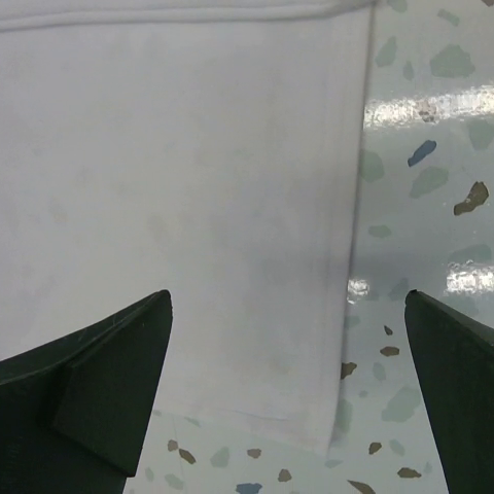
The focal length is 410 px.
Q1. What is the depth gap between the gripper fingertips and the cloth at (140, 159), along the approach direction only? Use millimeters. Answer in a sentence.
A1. Along where the gripper points, the separation between its tips and the cloth at (140, 159) is 112 mm.

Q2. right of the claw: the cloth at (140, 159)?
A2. Nope

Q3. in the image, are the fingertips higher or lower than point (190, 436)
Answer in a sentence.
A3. In the image, the fingertips appear higher than point (190, 436).

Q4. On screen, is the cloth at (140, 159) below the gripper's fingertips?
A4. Nope.

